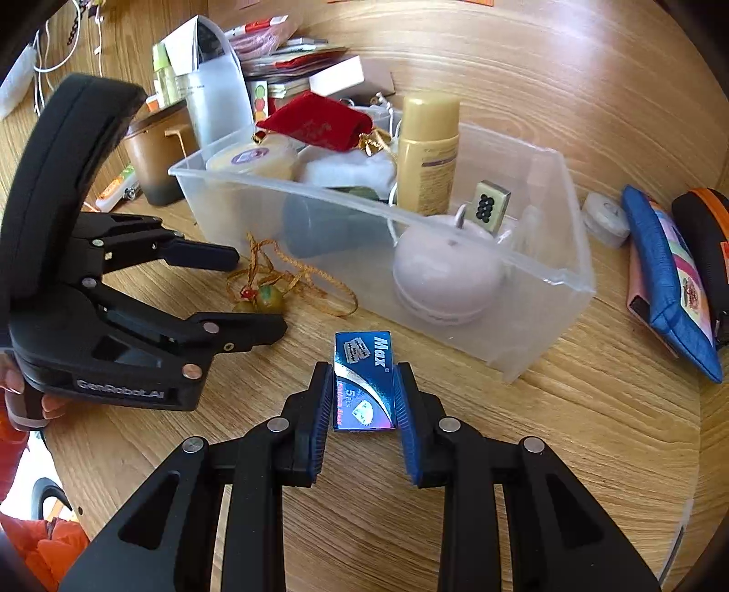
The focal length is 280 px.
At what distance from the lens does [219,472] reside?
0.062 m

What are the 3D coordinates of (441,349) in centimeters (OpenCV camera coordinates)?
(4.3, 2.5, 14.6)

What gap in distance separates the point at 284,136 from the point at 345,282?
128 mm

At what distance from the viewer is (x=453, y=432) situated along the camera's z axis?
0.238 ft

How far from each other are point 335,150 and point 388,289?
0.396 feet

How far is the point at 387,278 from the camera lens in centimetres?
12.9

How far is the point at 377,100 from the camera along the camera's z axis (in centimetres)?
26.1

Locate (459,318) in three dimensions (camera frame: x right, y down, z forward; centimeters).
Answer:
(4.5, 0.7, 12.2)

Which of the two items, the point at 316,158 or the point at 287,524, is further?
the point at 316,158

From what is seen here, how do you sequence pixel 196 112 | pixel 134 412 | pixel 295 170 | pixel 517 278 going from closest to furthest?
pixel 517 278 → pixel 134 412 → pixel 295 170 → pixel 196 112

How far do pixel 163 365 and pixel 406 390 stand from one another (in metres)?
0.088

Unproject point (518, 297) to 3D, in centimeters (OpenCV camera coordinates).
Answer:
(5.8, -0.2, 9.2)

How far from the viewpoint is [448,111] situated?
0.115 meters

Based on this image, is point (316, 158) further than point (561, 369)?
Yes

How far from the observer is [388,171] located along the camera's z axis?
188 mm

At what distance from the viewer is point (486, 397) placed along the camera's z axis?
12.8 centimetres

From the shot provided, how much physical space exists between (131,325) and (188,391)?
1.38 inches

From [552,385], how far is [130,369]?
7.73 inches

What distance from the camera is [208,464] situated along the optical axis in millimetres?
61

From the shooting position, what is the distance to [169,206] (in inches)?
10.23

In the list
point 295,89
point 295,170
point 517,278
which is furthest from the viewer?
point 295,89

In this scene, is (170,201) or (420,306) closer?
(420,306)

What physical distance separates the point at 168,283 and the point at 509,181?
0.288 meters
